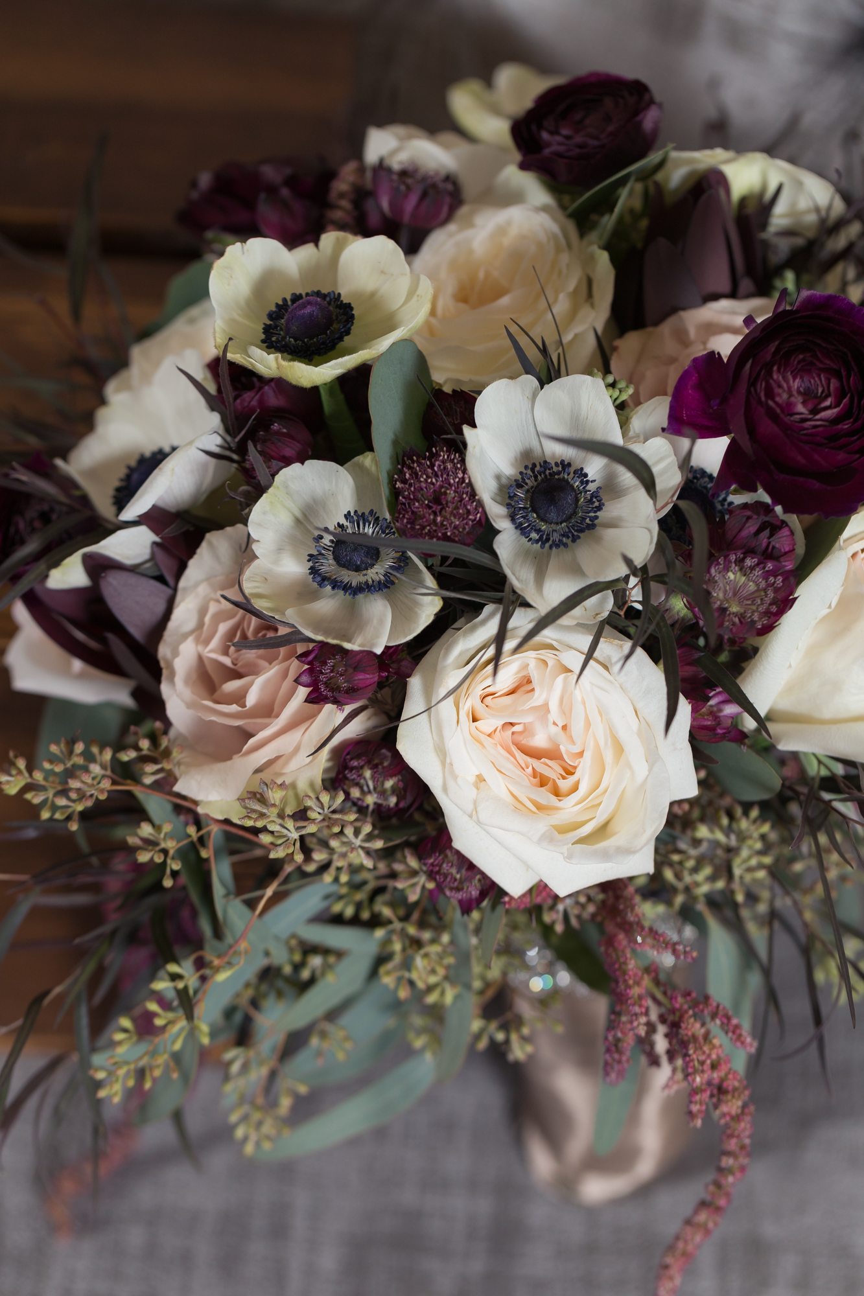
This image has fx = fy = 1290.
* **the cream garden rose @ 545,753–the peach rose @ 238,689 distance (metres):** 0.096
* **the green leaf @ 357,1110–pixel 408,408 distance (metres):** 0.305
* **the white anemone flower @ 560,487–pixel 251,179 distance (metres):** 0.229
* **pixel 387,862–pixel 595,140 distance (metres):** 0.251
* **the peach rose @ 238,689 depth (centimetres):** 39.3
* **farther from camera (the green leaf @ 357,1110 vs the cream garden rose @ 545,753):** green leaf
